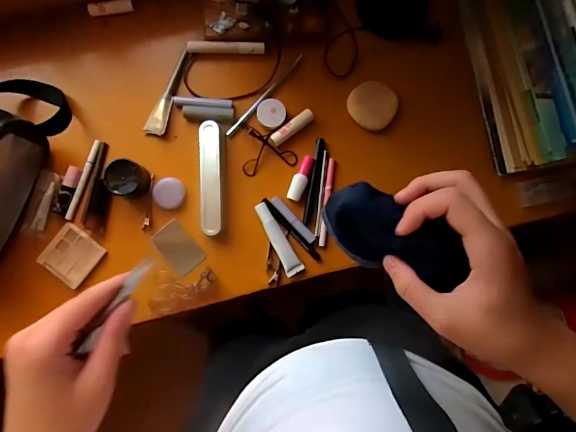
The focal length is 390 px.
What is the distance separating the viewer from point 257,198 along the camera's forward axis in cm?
59.4

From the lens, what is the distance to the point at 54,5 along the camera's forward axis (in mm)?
571

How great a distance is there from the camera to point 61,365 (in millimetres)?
249

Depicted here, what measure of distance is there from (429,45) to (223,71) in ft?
1.064

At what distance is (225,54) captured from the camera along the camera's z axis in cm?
60.5

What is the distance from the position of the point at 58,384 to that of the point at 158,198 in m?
0.360

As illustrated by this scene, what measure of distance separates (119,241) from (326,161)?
12.96 inches

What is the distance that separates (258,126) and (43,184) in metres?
0.325

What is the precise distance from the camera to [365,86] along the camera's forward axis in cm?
58.2

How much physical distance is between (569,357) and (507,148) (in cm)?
41.2

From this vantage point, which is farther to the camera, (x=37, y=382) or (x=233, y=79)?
(x=233, y=79)

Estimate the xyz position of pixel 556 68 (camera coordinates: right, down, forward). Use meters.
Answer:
(0.335, -0.184, 0.490)

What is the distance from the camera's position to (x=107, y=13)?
0.599 meters

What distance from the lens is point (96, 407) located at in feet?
0.866

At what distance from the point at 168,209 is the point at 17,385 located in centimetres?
35.5

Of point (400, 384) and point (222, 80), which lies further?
point (222, 80)

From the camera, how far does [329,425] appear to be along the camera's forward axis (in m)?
0.324

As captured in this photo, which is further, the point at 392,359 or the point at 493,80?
the point at 493,80

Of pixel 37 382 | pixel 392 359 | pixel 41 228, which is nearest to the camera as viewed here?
pixel 37 382

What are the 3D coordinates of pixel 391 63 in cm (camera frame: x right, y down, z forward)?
(16.4, -24.1, 62.3)

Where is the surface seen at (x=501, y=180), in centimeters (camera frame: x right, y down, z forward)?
(33.2, -5.5, 61.3)

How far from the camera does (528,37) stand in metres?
0.514

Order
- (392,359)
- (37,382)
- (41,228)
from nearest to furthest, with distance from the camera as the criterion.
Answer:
(37,382), (392,359), (41,228)
